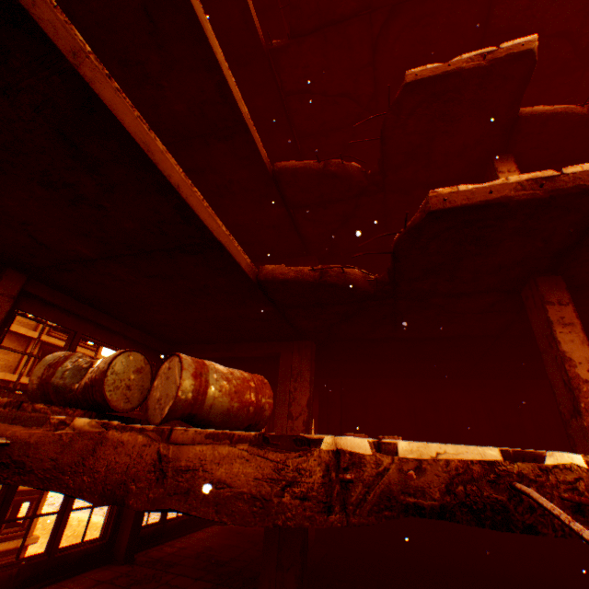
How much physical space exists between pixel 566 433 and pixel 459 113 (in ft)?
18.8

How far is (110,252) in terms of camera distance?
517cm

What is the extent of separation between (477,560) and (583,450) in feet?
26.5

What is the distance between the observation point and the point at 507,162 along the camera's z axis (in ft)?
20.2

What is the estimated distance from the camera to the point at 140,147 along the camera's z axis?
10.7ft

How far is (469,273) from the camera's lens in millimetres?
5078

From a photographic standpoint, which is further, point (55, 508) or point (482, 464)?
point (55, 508)

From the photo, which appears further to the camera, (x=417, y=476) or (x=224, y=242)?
(x=224, y=242)

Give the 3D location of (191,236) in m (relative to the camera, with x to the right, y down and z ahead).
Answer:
(-1.60, -0.91, 4.59)

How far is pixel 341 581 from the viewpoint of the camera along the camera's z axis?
7309 millimetres

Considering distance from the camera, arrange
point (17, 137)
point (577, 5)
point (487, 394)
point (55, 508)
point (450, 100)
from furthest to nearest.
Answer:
point (55, 508) > point (487, 394) > point (577, 5) > point (450, 100) > point (17, 137)

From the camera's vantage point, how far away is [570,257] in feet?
14.5

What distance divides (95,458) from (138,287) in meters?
5.45

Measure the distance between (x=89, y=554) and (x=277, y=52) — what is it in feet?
43.1

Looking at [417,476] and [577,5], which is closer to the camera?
[417,476]

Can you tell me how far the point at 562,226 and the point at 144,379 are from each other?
214 inches

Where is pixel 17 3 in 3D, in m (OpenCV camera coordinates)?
(-2.08, -2.19, 2.21)

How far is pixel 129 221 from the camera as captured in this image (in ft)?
14.4

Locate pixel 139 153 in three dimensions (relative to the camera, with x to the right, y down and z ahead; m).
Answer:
(-1.75, -1.59, 3.31)

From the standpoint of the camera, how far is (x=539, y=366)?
30.6ft

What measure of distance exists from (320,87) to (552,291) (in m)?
7.38

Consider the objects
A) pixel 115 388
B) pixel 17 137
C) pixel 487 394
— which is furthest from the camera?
pixel 487 394

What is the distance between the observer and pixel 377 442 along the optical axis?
73.6 inches
